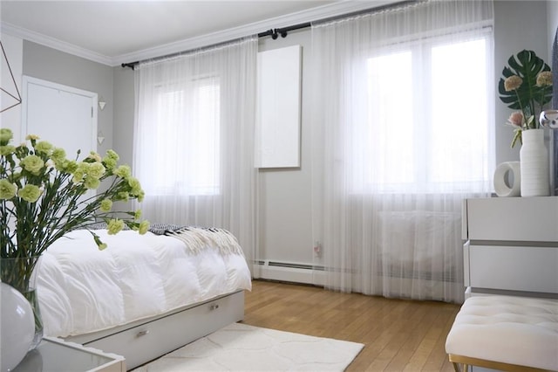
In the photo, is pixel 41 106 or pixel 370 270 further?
pixel 41 106

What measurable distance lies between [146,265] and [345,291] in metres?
2.10

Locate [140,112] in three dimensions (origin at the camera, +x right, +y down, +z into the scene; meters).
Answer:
(-1.68, -0.90, 5.09)

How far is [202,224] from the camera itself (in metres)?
4.55

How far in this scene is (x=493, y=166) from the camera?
126 inches

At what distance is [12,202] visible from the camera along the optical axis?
95cm

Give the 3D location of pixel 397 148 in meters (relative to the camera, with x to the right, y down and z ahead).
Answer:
(1.00, -0.32, 3.53)

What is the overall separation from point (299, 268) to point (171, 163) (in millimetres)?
1947

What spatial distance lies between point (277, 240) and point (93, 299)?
2564 millimetres

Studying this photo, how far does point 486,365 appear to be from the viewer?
1.36m

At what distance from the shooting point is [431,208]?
337cm

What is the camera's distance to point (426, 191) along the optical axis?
3393mm

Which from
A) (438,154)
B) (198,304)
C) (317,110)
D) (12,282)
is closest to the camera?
(12,282)

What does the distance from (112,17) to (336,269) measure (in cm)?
331

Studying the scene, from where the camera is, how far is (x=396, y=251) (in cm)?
346

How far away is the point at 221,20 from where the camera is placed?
426cm

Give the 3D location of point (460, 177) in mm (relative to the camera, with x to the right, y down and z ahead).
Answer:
(1425, -65, 3277)

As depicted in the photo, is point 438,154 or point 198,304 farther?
point 438,154

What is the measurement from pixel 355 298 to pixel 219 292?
1.47 metres

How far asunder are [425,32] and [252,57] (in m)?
1.73

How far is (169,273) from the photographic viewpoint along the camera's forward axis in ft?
7.04

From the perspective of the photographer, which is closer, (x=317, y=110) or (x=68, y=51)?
(x=317, y=110)

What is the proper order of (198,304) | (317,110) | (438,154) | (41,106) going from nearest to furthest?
(198,304)
(438,154)
(317,110)
(41,106)
